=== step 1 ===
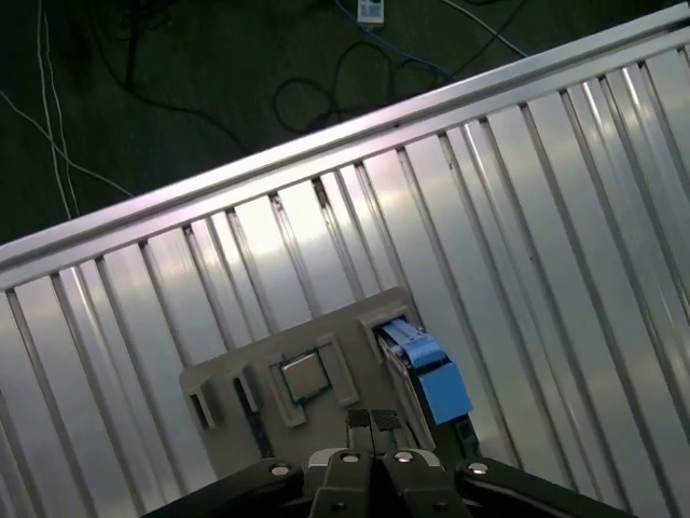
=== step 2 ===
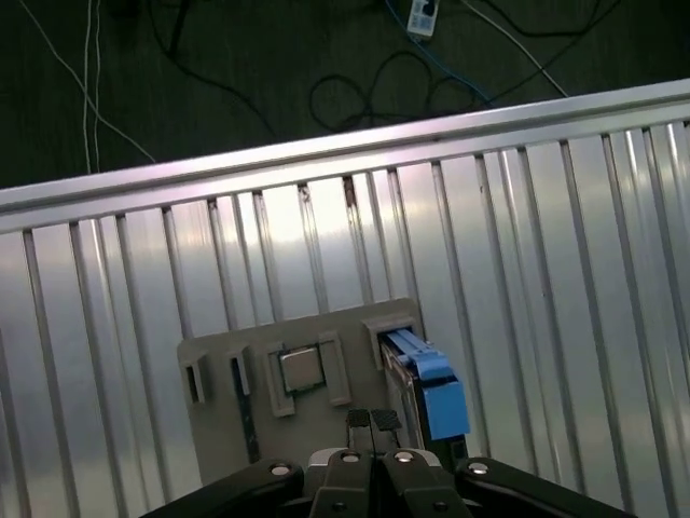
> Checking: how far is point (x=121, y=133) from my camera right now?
about 119.9 centimetres
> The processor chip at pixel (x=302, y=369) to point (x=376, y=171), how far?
about 18.2 centimetres
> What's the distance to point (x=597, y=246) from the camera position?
about 38.6 centimetres
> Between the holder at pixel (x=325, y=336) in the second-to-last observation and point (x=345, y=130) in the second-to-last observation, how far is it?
about 18.0 centimetres
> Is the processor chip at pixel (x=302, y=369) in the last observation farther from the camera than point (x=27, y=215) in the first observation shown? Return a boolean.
false
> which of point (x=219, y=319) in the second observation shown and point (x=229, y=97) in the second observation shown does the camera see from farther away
point (x=229, y=97) in the second observation shown
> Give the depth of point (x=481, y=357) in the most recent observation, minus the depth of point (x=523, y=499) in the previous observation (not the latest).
27.9 centimetres
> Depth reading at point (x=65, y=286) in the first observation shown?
about 36.6 centimetres
